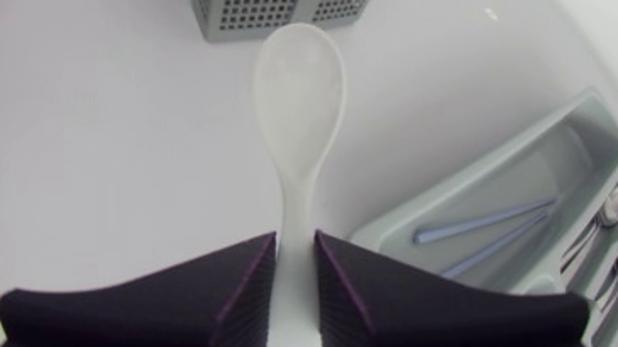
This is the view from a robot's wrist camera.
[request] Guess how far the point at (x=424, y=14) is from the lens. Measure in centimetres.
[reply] 37.6
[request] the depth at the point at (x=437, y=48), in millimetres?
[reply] 355
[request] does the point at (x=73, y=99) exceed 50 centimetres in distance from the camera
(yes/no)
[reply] no
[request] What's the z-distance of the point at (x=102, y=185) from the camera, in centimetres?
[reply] 20.5
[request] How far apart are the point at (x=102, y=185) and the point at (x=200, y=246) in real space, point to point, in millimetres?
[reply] 70
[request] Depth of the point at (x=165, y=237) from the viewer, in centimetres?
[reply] 20.6
